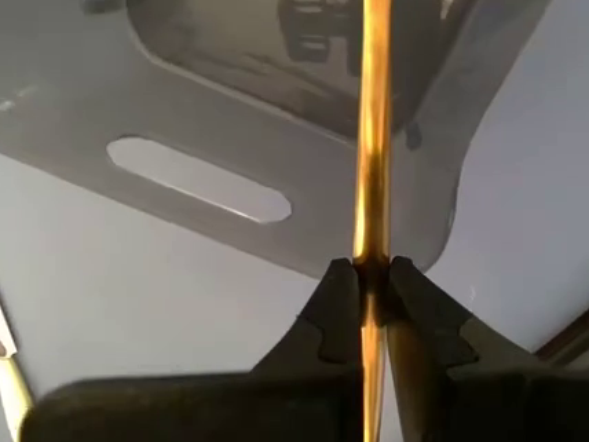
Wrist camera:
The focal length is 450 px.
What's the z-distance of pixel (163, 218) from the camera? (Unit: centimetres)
about 23.1 centimetres
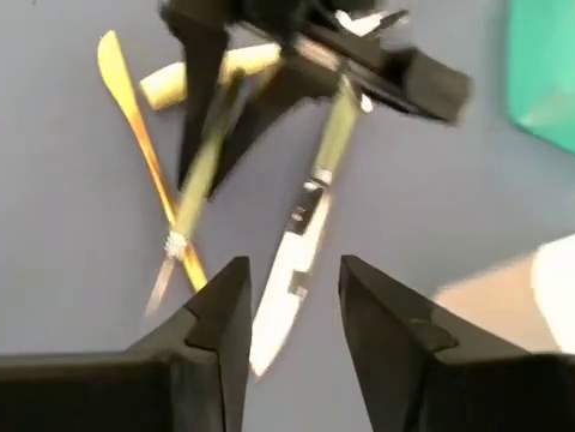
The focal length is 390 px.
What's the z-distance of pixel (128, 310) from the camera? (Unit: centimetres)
about 18.6 centimetres
